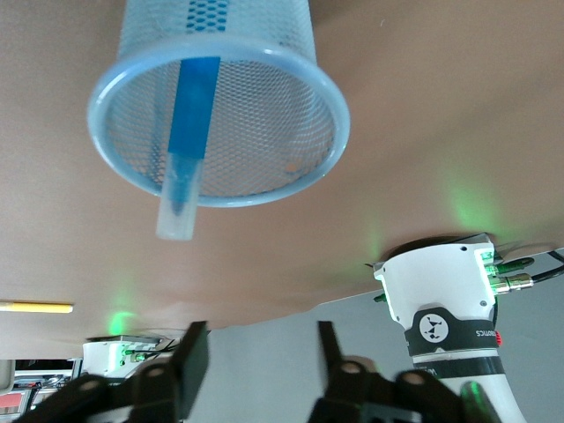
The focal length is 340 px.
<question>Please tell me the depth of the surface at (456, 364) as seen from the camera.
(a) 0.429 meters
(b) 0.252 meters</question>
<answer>(a)</answer>
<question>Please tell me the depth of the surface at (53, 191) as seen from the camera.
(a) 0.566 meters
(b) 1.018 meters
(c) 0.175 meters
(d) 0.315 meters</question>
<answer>(d)</answer>
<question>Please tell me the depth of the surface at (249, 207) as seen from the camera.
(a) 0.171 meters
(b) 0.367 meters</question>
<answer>(b)</answer>
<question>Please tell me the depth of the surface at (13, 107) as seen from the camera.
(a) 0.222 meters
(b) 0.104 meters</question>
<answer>(a)</answer>
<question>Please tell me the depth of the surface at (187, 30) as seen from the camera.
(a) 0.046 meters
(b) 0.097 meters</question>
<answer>(b)</answer>
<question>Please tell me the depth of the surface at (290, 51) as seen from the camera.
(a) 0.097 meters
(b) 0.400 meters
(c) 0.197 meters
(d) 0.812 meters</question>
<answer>(a)</answer>
